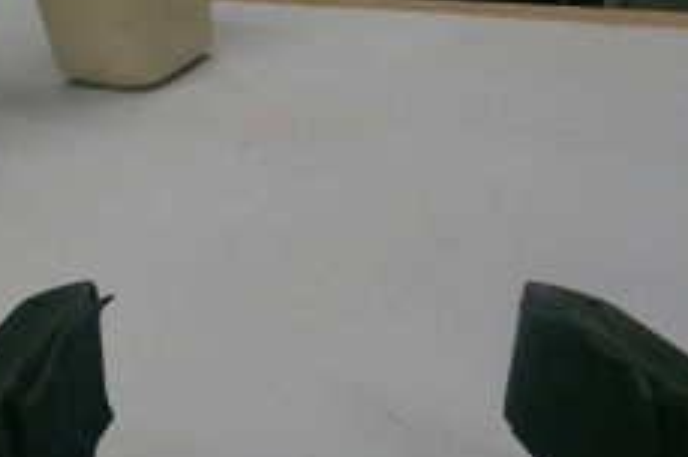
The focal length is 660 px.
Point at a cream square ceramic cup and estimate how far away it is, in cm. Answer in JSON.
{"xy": [121, 19], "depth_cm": 34.4}
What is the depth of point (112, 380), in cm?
19.4
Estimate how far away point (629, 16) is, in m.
0.418
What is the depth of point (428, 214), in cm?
24.3
